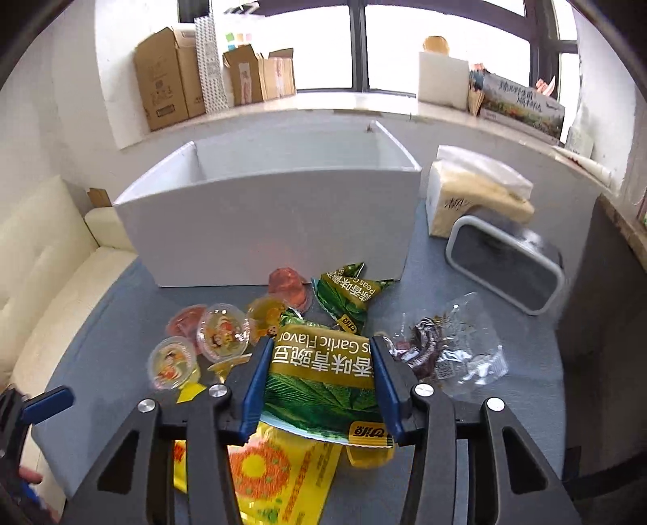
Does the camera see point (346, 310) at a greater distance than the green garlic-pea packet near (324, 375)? yes
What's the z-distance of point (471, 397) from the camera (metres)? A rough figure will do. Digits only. 0.16
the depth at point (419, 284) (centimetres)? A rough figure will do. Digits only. 24
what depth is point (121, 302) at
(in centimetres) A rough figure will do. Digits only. 25
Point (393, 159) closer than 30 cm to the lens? yes
